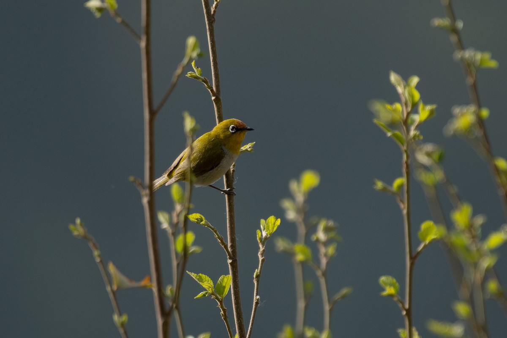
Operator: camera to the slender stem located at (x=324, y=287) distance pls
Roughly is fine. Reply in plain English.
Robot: About 76 centimeters from the camera.
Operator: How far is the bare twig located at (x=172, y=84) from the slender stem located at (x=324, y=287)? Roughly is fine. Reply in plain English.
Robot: My estimate is 25 centimeters.
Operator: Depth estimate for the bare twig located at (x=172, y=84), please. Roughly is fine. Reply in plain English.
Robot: Approximately 66 centimeters.
